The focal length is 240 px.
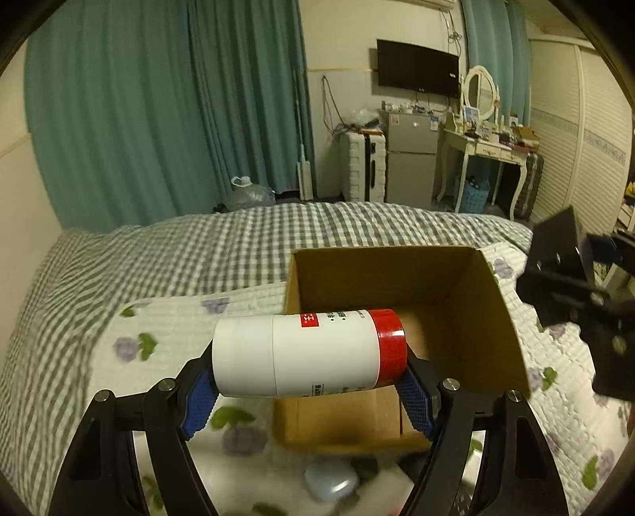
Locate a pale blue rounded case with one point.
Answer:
(331, 482)

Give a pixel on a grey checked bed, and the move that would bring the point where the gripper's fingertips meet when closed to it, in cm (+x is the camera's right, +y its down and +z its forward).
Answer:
[199,246], offset (-21.1, -8.4, 30.9)

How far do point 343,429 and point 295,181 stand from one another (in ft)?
7.185

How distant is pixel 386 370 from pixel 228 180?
2.329m

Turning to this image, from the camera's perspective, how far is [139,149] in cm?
98.1

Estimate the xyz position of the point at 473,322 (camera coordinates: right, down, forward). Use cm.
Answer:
(19.8, 6.1, 24.0)

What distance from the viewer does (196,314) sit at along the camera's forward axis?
0.326m

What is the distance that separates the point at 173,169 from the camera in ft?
4.410

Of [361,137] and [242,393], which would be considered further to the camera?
[361,137]

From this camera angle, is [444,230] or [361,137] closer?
[444,230]

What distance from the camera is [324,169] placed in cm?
204.5

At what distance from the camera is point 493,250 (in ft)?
1.193

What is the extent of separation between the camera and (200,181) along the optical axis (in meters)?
1.741

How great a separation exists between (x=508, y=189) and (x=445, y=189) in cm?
70.1

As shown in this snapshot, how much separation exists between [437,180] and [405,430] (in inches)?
88.74

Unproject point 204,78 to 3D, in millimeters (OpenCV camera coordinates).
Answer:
(-868, -1632, 1440)

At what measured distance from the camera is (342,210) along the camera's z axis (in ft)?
1.520

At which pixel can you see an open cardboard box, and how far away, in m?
[492, 318], 0.204 m

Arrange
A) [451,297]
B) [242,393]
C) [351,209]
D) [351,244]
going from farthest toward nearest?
[351,209] → [351,244] → [451,297] → [242,393]

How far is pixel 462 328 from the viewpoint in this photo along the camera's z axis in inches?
10.36

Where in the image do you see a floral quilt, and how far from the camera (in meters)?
(167,318), 0.317 meters
